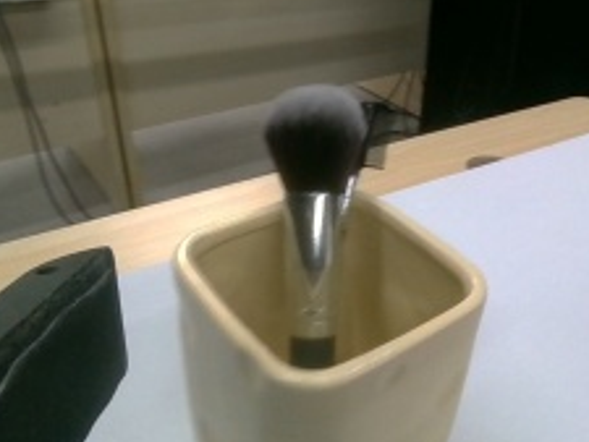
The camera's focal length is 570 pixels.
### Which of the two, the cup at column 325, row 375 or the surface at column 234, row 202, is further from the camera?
surface at column 234, row 202

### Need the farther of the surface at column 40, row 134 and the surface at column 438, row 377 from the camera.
surface at column 40, row 134

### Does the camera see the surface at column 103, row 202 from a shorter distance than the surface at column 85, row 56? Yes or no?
No.

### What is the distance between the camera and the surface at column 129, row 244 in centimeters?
40.5

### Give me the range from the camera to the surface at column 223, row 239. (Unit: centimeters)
19.8

